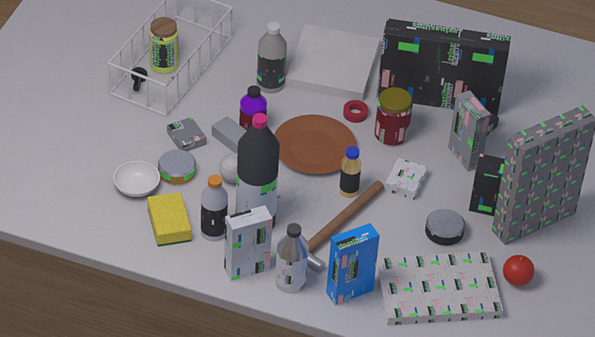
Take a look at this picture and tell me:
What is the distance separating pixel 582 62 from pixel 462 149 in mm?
480

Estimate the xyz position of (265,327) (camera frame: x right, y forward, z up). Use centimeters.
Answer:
(-8.8, 481.1, -43.8)

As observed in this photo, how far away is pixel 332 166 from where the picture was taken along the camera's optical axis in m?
3.915

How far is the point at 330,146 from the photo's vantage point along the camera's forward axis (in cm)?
397.0

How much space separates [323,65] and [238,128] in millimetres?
299

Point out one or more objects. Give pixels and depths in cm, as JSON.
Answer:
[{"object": "box", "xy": [332, 62], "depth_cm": 413.3}]

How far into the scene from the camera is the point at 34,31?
4203mm

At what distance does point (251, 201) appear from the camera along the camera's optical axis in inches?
145.47

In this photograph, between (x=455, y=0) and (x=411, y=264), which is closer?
(x=411, y=264)

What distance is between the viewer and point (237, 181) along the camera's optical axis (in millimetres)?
3694

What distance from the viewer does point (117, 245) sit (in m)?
3.733

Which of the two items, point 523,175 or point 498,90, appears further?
point 498,90

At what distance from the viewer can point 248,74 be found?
413.2 cm

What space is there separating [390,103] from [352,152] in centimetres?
18.9

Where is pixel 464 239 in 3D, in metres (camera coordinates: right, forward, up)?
(0.362, 3.794, -0.155)

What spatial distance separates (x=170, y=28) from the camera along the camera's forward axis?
4.044 m

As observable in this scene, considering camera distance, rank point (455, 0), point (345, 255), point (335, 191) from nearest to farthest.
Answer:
1. point (345, 255)
2. point (335, 191)
3. point (455, 0)

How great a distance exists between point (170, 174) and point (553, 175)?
2.744ft
